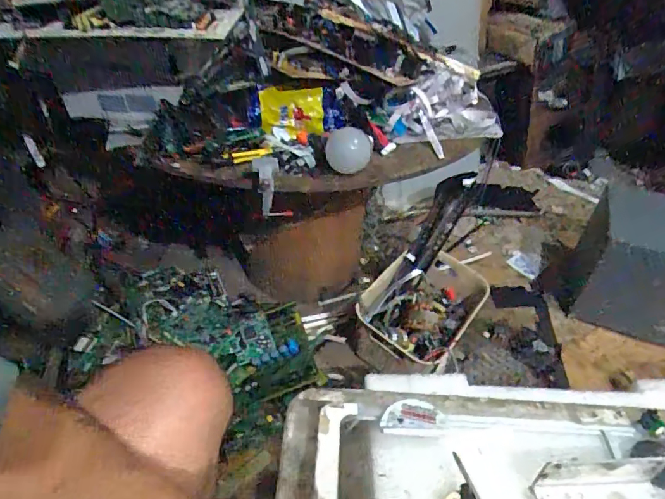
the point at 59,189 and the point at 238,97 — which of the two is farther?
the point at 59,189

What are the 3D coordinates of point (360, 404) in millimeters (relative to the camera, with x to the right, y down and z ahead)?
(35, 195, 567)

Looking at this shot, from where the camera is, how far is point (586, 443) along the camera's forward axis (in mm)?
541

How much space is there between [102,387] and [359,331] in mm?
645

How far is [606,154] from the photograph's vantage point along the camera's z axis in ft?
5.533

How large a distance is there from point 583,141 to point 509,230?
1.872 feet

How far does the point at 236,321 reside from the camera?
36.87 inches

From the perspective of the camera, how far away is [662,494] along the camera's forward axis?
49.7 centimetres

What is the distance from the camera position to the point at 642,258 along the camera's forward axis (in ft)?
3.443

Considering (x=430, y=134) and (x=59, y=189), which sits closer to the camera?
(x=430, y=134)

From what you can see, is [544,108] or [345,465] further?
[544,108]

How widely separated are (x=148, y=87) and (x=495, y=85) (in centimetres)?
127.9

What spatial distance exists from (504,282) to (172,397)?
1.034m

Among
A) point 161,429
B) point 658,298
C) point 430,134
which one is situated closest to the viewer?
point 161,429

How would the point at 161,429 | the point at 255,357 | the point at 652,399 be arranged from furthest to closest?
the point at 255,357 → the point at 652,399 → the point at 161,429

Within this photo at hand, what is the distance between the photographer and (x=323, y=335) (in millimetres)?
986

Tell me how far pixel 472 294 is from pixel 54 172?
993mm

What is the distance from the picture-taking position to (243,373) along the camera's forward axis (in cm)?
91.2

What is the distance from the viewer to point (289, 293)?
44.24 inches

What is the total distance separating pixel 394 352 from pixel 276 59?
0.556 metres

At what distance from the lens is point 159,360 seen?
408mm

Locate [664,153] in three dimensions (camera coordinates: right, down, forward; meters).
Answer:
(1.207, -0.349, 1.650)

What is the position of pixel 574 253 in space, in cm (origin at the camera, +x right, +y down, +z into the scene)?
(66.0, 1.1, 123.3)
